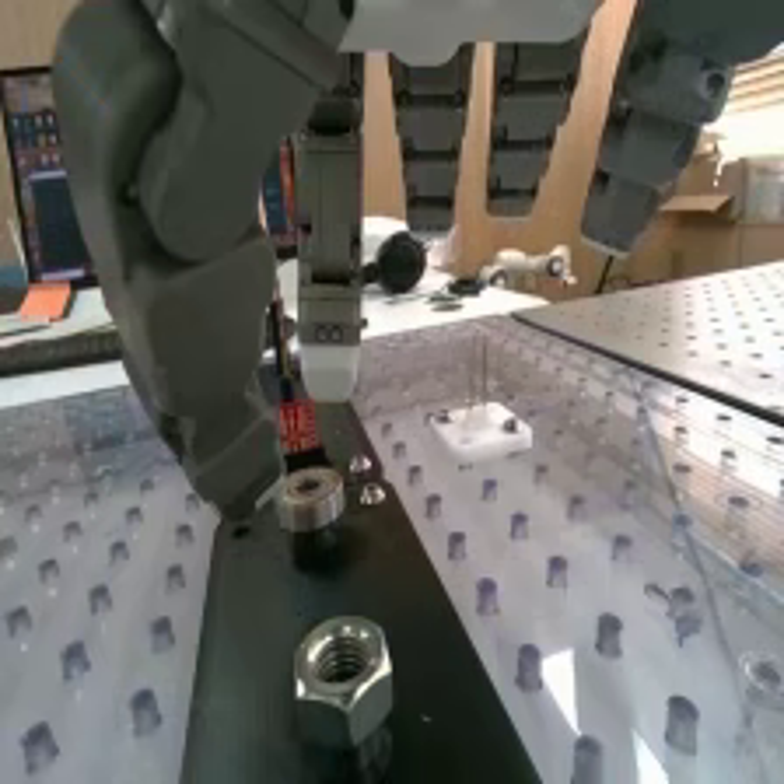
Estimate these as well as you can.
If the robot picked up the keyboard seen at (78, 348) and carried it to the large hex nut seen at (344, 666), would that object end up farther from the camera or closer to it than where it started?
Answer: Closer
Which horizontal direction does the monitor seen at (54, 250) take toward the large hex nut seen at (344, 666) in this image, right or left?
Answer: Right
Can you tell whether the monitor seen at (54, 250) is farther from the camera or closer to it than the large hex nut seen at (344, 666)?
Answer: Farther
In the photo, is the keyboard seen at (78, 348) right or left of the large hex nut seen at (344, 666)?
Answer: Left
Does the large hex nut seen at (344, 666) span less than 40 millimetres in width? Return a boolean.
Answer: True
